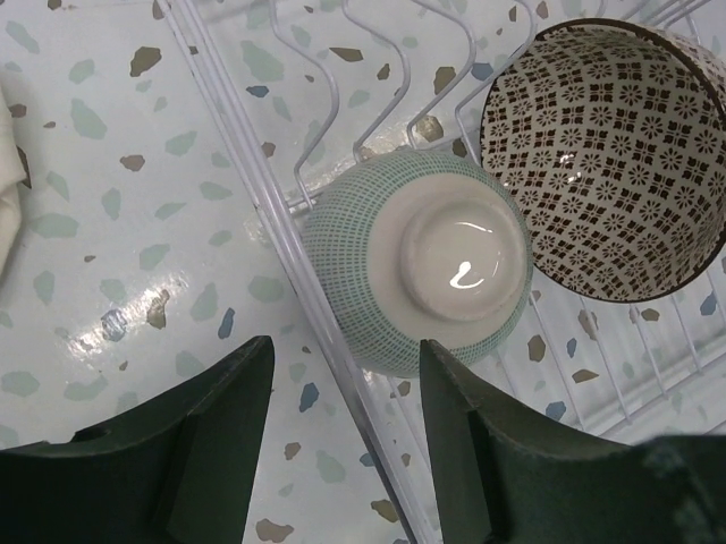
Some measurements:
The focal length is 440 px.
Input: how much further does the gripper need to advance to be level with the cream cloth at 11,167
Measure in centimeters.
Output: About 9 centimeters, forward only.
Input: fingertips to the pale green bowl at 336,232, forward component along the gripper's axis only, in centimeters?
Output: I'd say 5 centimeters.
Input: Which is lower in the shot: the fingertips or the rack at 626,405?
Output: The rack at 626,405 is lower in the shot.
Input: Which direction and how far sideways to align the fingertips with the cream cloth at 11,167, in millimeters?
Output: Close to 150 millimeters left.
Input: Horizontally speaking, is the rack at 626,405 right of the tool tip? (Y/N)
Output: Y
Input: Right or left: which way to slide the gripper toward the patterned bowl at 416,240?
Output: I'd say right.
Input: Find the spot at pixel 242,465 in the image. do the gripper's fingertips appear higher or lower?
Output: In the image, the gripper's fingertips appear higher than the spot at pixel 242,465.
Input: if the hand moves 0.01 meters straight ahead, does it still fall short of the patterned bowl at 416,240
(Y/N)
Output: Y
